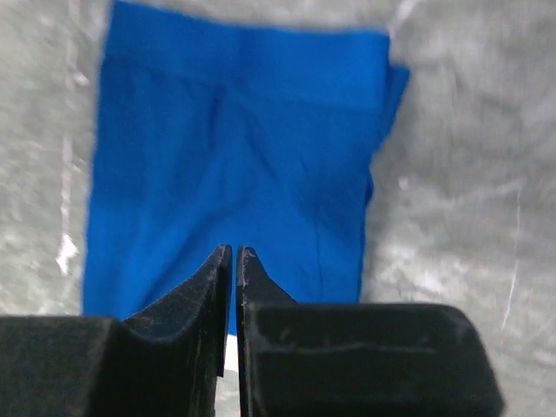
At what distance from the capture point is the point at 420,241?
7.28 inches

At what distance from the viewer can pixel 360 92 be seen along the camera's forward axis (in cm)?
16.7

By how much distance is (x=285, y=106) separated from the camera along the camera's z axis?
0.593ft

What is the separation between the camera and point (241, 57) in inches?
7.28

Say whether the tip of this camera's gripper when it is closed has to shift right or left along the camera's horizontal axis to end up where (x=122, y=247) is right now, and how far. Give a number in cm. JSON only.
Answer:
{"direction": "left", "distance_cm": 8.2}

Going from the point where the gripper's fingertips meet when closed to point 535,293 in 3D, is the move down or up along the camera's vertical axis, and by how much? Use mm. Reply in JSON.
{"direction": "down", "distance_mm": 19}

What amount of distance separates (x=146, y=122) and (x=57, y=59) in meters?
0.089

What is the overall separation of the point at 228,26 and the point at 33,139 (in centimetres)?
17.2

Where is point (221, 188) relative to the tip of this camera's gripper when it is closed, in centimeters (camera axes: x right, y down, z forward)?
(-1.3, -2.8, 5.2)

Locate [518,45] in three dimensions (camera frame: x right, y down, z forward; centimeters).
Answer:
(9.3, -6.4, 15.3)

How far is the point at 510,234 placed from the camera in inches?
6.73

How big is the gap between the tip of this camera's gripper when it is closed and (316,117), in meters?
0.075

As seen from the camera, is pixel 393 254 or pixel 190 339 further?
pixel 393 254

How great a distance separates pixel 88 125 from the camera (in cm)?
23.7

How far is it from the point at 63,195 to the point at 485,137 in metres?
0.261

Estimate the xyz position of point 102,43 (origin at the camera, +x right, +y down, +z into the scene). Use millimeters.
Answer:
(-97, -91, 200)

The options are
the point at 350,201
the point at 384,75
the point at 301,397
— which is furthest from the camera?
the point at 350,201

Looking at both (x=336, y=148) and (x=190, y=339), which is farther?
(x=336, y=148)

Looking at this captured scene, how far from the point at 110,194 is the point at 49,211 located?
8.2 centimetres

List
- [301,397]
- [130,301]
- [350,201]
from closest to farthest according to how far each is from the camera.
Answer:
[301,397]
[350,201]
[130,301]

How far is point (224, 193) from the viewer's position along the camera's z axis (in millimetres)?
201

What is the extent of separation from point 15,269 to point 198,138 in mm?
231

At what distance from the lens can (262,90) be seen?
0.184 meters

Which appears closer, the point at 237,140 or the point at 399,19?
the point at 399,19

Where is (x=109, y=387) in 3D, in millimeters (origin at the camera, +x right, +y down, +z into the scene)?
(-16, 17, 33)

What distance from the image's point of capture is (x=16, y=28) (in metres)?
0.236

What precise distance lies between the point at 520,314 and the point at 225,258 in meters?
0.139
